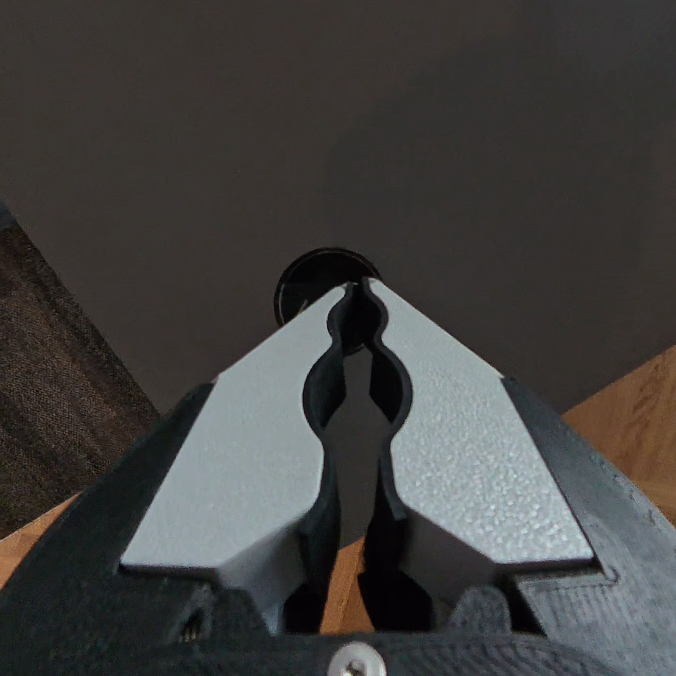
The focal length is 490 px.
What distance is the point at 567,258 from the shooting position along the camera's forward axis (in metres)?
0.159

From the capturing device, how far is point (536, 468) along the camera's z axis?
77 mm

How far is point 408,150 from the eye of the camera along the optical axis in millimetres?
148

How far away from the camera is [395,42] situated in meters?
0.141

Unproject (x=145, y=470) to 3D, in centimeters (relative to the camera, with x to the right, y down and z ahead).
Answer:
(-3.0, 2.1, 8.0)

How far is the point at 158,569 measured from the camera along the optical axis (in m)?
0.066

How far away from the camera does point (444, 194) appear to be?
0.498 ft

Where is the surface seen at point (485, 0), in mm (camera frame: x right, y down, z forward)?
(44, -100, 141)

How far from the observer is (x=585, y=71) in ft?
0.483

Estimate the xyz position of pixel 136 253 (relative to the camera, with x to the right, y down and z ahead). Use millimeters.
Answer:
(-59, -25, 148)

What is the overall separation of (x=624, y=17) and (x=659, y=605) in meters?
0.165

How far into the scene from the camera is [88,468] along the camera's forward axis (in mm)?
1266

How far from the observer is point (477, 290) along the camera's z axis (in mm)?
159
